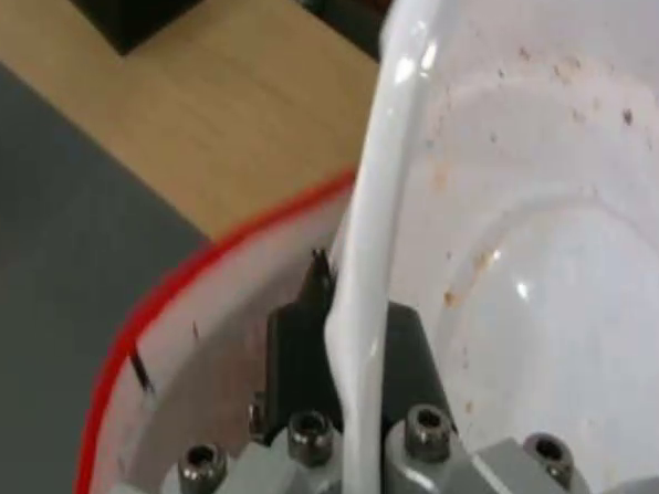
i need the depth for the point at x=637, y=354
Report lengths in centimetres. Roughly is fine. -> 19 centimetres
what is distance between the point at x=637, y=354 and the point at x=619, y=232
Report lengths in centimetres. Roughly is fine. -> 3 centimetres
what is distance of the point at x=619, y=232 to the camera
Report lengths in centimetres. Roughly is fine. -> 19 centimetres
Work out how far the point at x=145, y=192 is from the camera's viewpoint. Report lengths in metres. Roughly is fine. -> 0.48 metres
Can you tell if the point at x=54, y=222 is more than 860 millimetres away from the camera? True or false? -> False
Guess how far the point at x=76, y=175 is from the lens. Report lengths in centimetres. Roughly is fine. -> 47 centimetres
